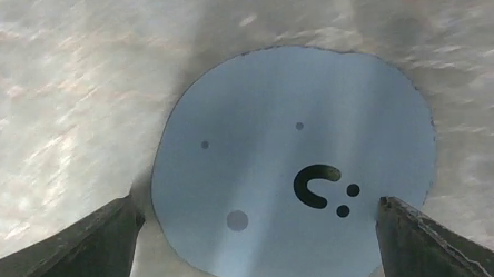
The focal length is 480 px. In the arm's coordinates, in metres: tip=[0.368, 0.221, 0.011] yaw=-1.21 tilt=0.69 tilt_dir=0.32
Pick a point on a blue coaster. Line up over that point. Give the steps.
Blue coaster: pixel (298, 135)
Going straight down, the gripper lands at: (253, 202)
Error right in the picture ≈ 0.014 m
Error up in the picture ≈ 0.021 m
Picture right, in the arm's axes = (cos(yaw), sin(yaw)) = (cos(-1.21), sin(-1.21)) = (0.353, -0.936)
Picture up, in the arm's axes = (-sin(yaw), cos(yaw)) = (0.936, 0.353)
Move = error right × picture right + error up × picture up = 0.014 × (0.353, -0.936) + 0.021 × (0.936, 0.353) = (0.025, -0.006) m
Goal = tip + move = (0.368, 0.221) + (0.025, -0.006) = (0.393, 0.215) m
Distance to move = √(0.025² + (-0.006)²) = 0.026 m
Lined up to begin with (within 0.02 m)? 0.026 ≥ 0.02, so no
